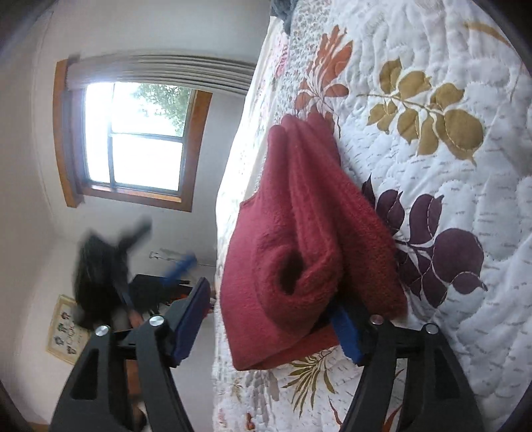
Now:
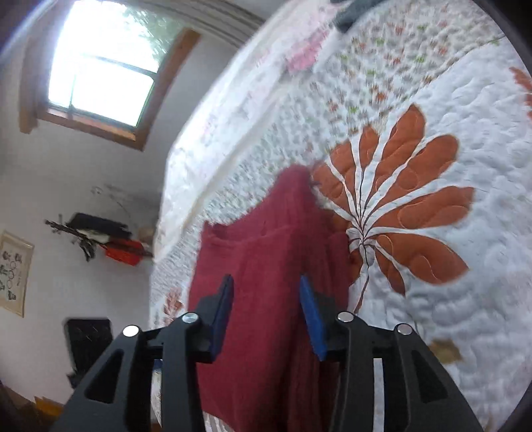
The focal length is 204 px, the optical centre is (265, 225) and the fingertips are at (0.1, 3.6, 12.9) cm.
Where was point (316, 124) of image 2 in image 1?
[291, 86]
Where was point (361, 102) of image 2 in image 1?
[305, 57]
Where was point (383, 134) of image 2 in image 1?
[315, 58]
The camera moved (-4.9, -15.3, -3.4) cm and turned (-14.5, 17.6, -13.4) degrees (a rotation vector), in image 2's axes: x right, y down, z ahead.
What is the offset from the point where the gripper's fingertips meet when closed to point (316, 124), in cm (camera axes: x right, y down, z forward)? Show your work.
Same point in image 1: (291, 86)
Lens distortion: too large to triangulate
Depth by eye ≈ 27.6 cm
Right of the camera ≈ 7.8 cm
Down from the camera ≈ -15.4 cm
Offset = (right, down, depth) - fingertips = (7.8, -15.4, 27.6) - (0.1, 3.6, 12.9) = (7.7, -19.0, 14.7) cm
Between the fingers? no
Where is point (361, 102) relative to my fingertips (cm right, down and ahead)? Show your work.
Same point in image 1: (305, 57)
Lens distortion: too large to triangulate
Depth by eye ≈ 21.2 cm
Right of the camera ≈ 12.7 cm
Down from the camera ≈ -16.4 cm
Offset = (right, down, depth) - fingertips = (12.7, -16.4, 21.2) - (0.1, 3.6, 12.9) = (12.6, -20.0, 8.3) cm
Between the fingers? no
